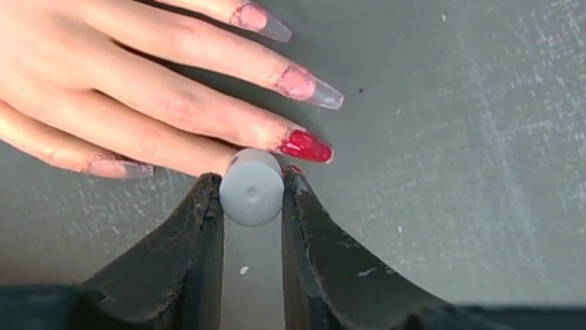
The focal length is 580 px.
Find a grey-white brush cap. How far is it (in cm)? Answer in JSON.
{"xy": [252, 184], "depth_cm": 12.4}
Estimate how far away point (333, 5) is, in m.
0.21
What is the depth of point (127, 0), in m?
0.19
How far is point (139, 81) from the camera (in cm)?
19.3
